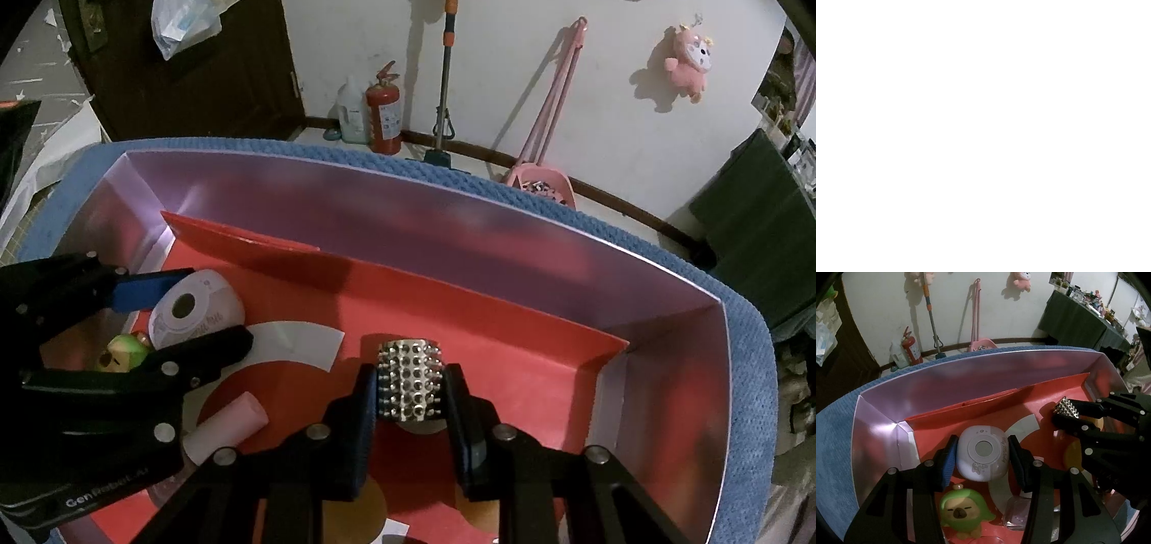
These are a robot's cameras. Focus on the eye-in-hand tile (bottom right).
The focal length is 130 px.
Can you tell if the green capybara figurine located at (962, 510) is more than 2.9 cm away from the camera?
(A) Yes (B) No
A

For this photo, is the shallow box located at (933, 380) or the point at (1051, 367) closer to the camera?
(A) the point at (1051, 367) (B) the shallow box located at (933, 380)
B

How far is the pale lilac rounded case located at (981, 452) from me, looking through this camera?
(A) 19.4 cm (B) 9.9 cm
B

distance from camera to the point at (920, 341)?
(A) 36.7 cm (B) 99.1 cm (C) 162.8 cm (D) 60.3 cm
B

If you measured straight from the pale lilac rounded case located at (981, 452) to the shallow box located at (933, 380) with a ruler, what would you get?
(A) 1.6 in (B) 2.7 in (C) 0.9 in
B

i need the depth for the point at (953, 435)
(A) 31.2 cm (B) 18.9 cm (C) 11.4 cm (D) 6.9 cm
C

